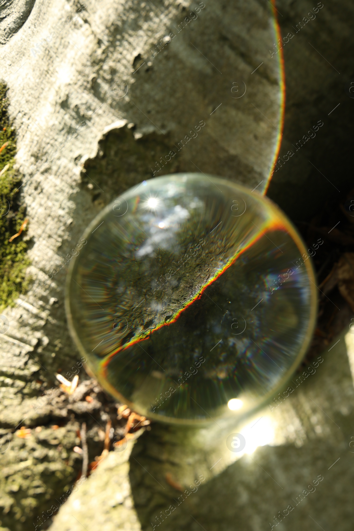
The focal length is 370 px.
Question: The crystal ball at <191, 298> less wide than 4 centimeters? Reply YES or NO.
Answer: NO

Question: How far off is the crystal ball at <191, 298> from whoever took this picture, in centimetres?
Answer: 12.3 centimeters

